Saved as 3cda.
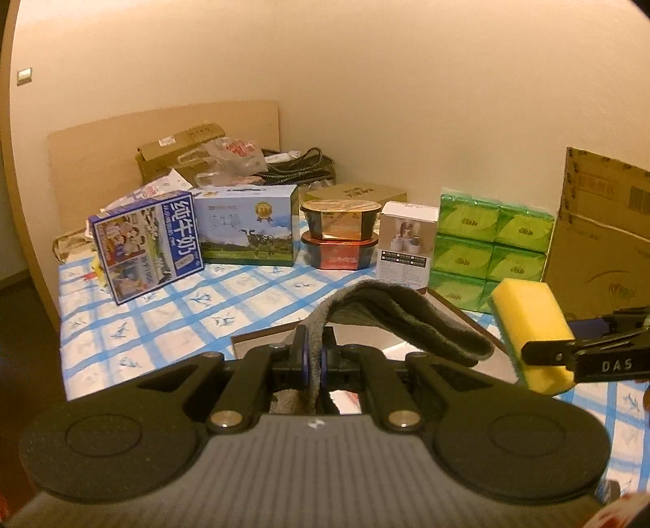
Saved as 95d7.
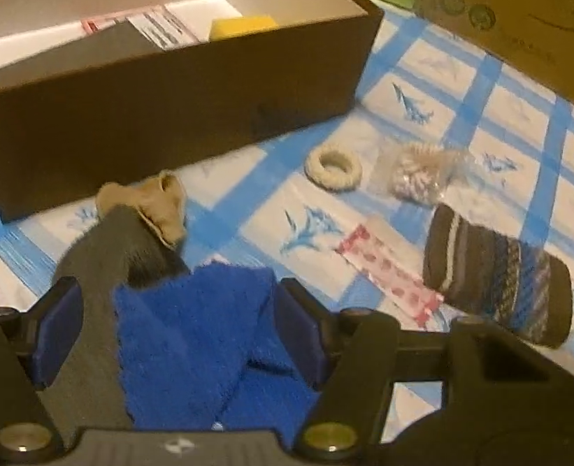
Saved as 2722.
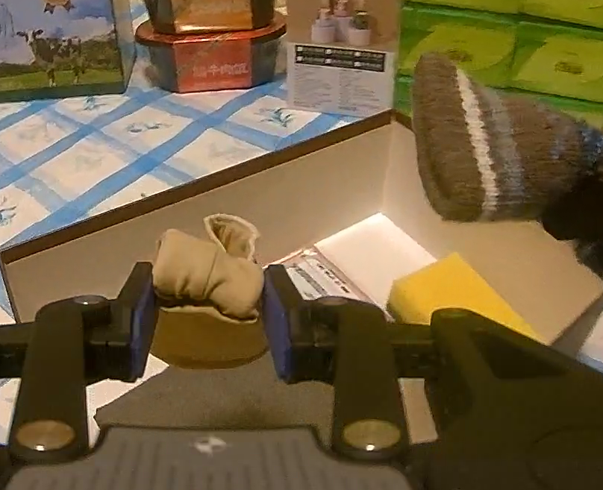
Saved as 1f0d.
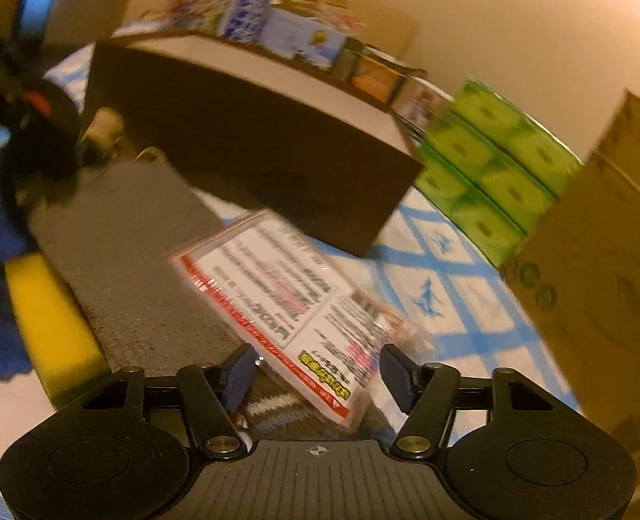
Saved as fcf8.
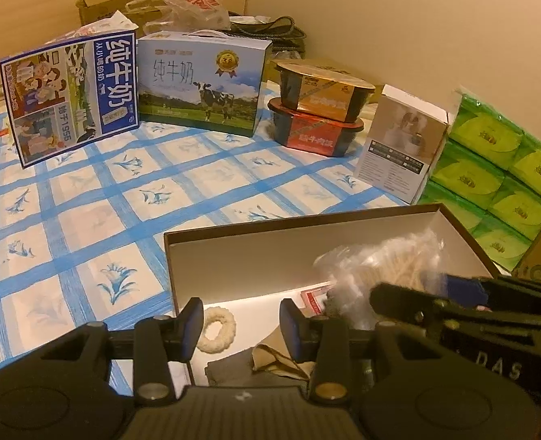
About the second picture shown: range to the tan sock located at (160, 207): 29 centimetres
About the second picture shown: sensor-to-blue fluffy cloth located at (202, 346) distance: 29 centimetres
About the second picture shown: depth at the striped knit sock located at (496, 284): 38 centimetres
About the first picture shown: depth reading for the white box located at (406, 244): 67 centimetres
